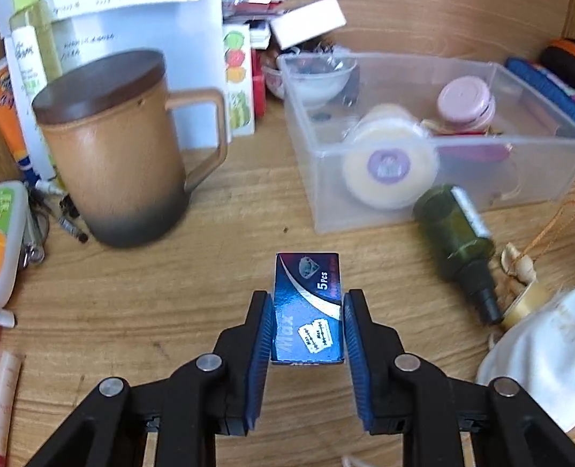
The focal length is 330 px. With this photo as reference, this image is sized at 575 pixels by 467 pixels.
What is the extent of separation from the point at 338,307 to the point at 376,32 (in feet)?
1.251

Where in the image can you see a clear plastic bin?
(312, 179)

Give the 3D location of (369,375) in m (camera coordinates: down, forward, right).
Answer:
(0.035, 0.074, 0.020)

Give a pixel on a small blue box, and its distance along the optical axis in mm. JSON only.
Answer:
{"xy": [308, 306], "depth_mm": 116}

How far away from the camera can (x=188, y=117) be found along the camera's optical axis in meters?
0.276

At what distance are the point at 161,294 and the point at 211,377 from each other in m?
0.135

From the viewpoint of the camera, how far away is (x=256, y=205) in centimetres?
24.4

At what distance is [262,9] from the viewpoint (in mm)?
229

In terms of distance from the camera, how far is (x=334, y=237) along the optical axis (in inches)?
8.73

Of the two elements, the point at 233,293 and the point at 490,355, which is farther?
the point at 233,293

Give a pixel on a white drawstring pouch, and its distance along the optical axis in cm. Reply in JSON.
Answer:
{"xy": [573, 343], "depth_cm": 9.2}

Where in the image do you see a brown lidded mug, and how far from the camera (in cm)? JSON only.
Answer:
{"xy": [118, 156], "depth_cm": 16.2}

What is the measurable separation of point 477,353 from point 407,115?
0.172 m

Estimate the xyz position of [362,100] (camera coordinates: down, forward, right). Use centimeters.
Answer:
(-13.8, 31.5, 7.7)

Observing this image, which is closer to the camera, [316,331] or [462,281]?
[316,331]

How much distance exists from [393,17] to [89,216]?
0.403m

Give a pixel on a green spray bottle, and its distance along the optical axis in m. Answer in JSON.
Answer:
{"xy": [463, 241], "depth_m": 0.168}

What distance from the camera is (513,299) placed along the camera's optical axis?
0.180 metres

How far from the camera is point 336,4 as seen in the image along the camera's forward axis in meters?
0.266

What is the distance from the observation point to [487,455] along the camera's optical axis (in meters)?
0.050

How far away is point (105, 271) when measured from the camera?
203 mm

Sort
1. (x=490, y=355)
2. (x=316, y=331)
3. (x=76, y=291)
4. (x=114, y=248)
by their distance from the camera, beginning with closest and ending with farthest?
(x=316, y=331) < (x=490, y=355) < (x=76, y=291) < (x=114, y=248)
